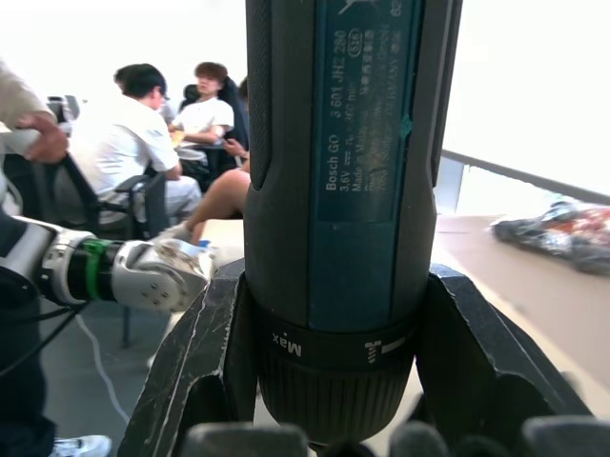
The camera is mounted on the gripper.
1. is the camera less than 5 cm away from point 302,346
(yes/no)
No.
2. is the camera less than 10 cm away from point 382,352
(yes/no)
Yes.
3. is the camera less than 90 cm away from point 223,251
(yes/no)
Yes.
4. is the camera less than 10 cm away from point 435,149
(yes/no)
Yes.
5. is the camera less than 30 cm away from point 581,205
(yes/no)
No.
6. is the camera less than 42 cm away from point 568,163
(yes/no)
No.
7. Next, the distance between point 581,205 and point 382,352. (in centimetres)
69.5 cm.
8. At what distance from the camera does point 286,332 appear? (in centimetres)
7.3 cm.
